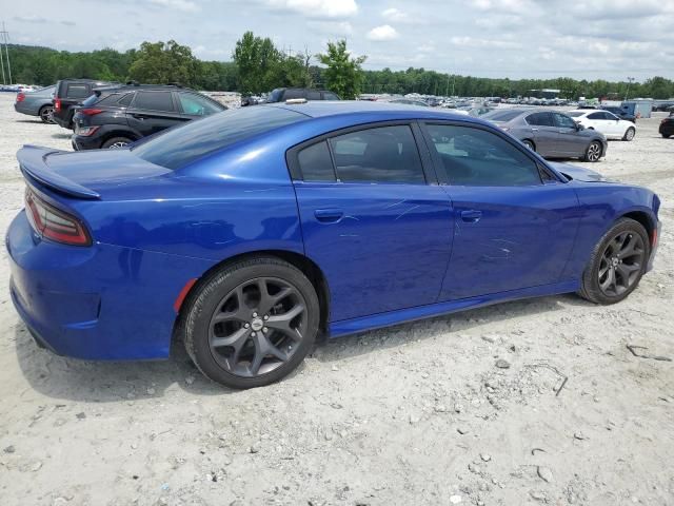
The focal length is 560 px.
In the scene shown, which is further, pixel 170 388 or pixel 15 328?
pixel 15 328

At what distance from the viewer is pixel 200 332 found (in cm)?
293

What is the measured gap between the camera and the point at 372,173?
3.41m

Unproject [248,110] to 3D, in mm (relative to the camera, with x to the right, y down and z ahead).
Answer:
(-636, -1019, 4004)

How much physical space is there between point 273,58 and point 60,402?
65.7 metres

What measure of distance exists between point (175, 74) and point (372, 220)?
256ft

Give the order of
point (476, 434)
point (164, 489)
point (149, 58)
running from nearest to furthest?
1. point (164, 489)
2. point (476, 434)
3. point (149, 58)

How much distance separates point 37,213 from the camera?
9.45 feet

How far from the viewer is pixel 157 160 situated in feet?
11.1

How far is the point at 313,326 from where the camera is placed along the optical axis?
3281 mm

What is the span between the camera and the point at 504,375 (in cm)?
350

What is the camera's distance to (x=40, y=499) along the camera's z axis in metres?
2.33

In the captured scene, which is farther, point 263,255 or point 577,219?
point 577,219

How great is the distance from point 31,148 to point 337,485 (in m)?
2.98

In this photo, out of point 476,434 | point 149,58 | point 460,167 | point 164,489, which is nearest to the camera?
point 164,489

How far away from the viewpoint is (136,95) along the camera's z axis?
35.3 feet

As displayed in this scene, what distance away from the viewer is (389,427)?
2941mm

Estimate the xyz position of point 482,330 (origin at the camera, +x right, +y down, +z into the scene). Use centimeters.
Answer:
(107, 57, 410)

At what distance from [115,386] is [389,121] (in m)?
2.26

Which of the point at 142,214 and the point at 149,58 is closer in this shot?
the point at 142,214

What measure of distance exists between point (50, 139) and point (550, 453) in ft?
55.2

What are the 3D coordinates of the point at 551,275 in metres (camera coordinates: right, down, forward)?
(1.61, 0.17, 4.21)

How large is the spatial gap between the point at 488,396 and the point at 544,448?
492mm
